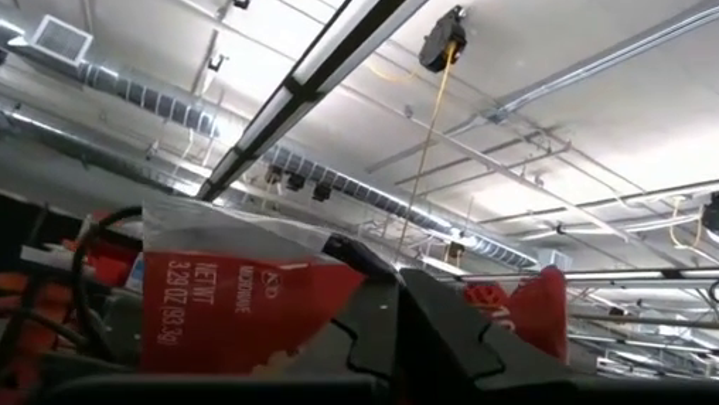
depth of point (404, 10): 60.8 in
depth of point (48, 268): 92.5 in
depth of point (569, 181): 139.4 in
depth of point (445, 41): 96.2 in
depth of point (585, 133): 117.4 in
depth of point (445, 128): 135.1 in
